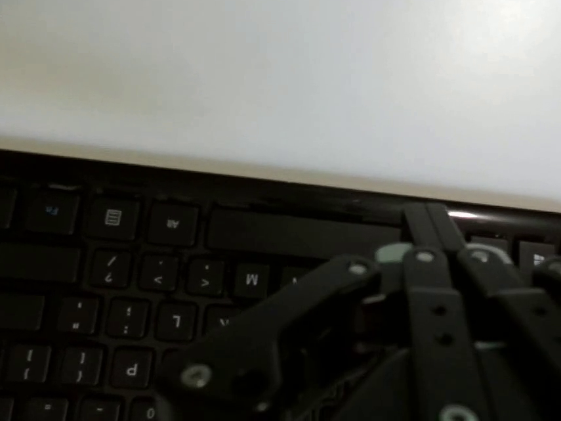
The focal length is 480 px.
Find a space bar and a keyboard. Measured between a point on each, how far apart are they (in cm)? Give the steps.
Space bar: at (304, 233), depth ~ 20.9 cm
Keyboard: at (14, 264), depth ~ 19.0 cm
Offset across the image ~ 11.3 cm
Depth offset = 20.9 - 19.0 = 1.9 cm
Distance = sqrt(offset across the image**2 + depth offset**2) = sqrt(11.3**2 + 1.9**2) = 11.5 cm
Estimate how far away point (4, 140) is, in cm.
21.0
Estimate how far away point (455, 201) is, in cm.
22.7
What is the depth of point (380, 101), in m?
0.238
